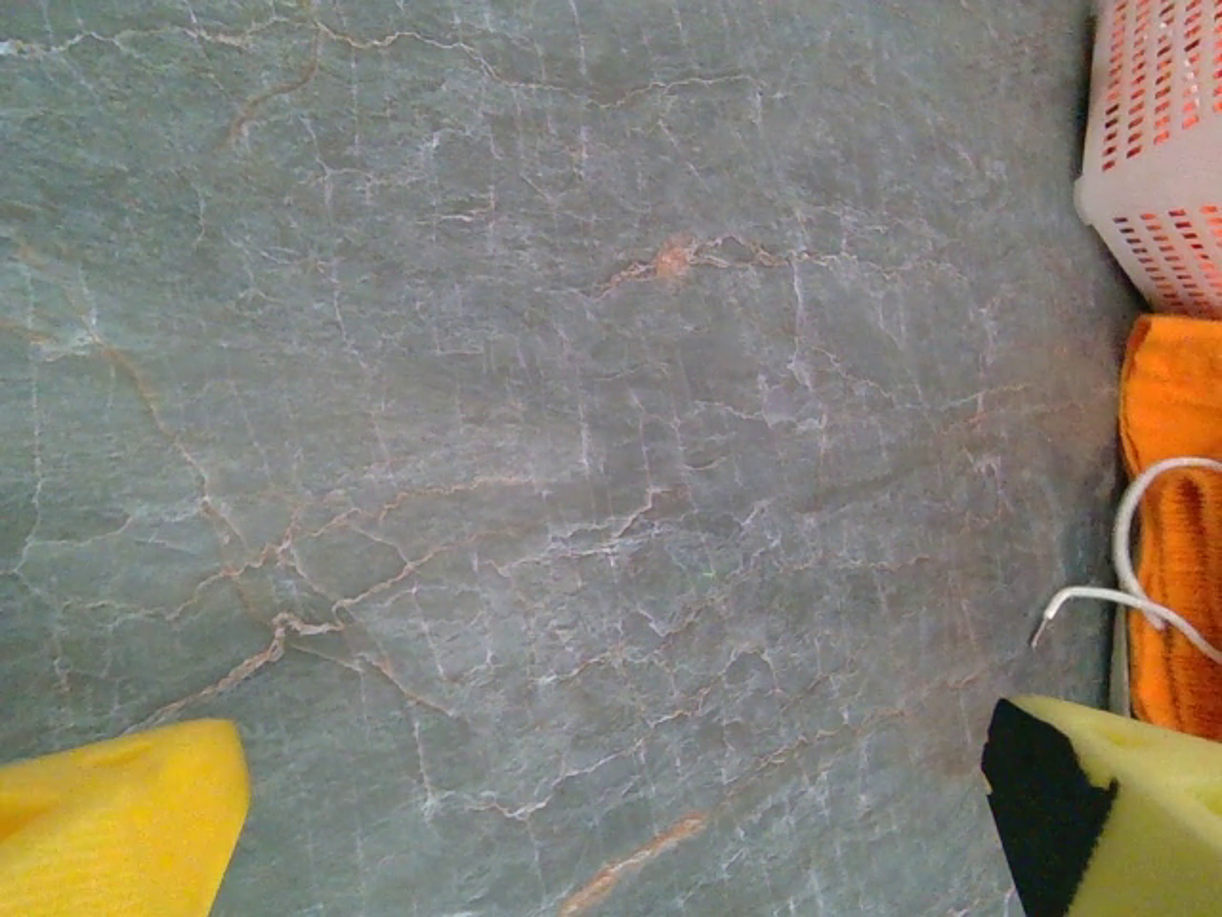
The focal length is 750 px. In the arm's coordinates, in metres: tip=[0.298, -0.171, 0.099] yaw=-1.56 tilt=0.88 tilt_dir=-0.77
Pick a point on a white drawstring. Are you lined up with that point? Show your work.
White drawstring: at (1131, 593)
Going straight down, the gripper lands at: (349, 666)
Offset right in the picture ≈ 0.425 m
Offset up in the picture ≈ -0.002 m
Picture right, in the arm's axes = (cos(yaw), sin(yaw)) = (cos(-1.56), sin(-1.56)) = (0.011, -1.000)
Picture up, in the arm's axes = (-sin(yaw), cos(yaw)) = (1.000, 0.011)
Move = offset right × picture right + offset up × picture up = 0.425 × (0.011, -1.000) + (-0.002) × (1.000, 0.011) = (0.003, -0.425) m
New position = tip + move = (0.298, -0.171) + (0.003, -0.425) = (0.301, -0.596) m
Distance to move = √(0.003² + (-0.425)²) = 0.425 m
Lined up (within 0.02 m)? 0.425 ≥ 0.02, so no
